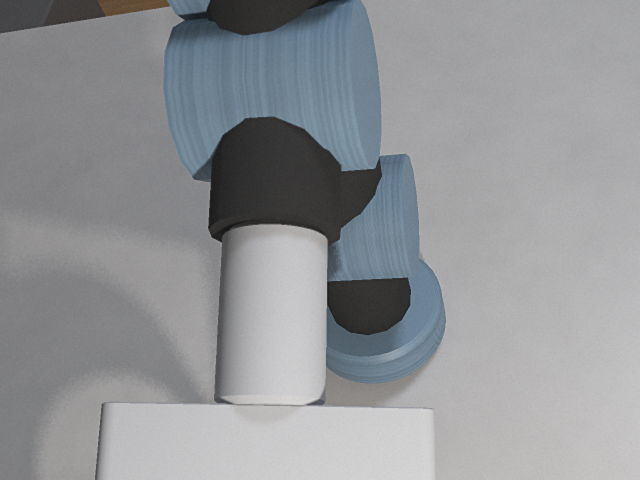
point (x=336, y=377) z-depth = 23.9 in
point (x=409, y=309) depth estimate = 23.2 in
point (x=504, y=295) distance from lens = 24.4 in
distance between point (x=409, y=309) and point (x=201, y=44) = 11.1 in
point (x=201, y=44) distance from lens = 14.5 in
depth gap point (x=118, y=72) vs point (x=252, y=333) = 22.3 in
viewer distance to point (x=385, y=310) = 22.3 in
